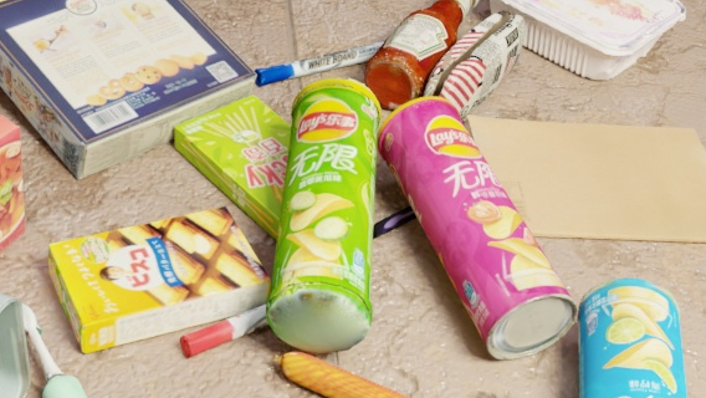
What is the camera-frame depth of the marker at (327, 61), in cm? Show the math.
Edge pixels: (255, 78), (378, 50)
True span parallel to the image plane: about 11.7 cm
Span in the image = sqrt((378 - 255)^2 + (78 - 50)^2) = 126 px
Focal length: about 1140 px
Distance from the camera = focal length * true span / span in the image = 1140 * 11.7 / 126 = 105.9 cm
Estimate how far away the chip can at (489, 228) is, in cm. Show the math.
Edge pixels: (409, 100), (545, 349)
True span parallel to the image plane: about 21.1 cm
Span in the image = sqrt((545 - 409)^2 + (349 - 100)^2) = 284 px
Distance from the camera = focal length * true span / span in the image = 1140 * 21.1 / 284 = 84.7 cm
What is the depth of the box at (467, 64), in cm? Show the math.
Edge pixels: (517, 15), (446, 100)
True span parallel to the image plane: about 10.1 cm
Span in the image = sqrt((517 - 446)^2 + (100 - 15)^2) = 111 px
Distance from the camera = focal length * true span / span in the image = 1140 * 10.1 / 111 = 103.7 cm
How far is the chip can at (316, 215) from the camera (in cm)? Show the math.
Edge pixels: (327, 78), (318, 354)
True span parallel to the image plane: about 19.9 cm
Span in the image = sqrt((327 - 318)^2 + (354 - 78)^2) = 276 px
Distance from the camera = focal length * true span / span in the image = 1140 * 19.9 / 276 = 82.2 cm
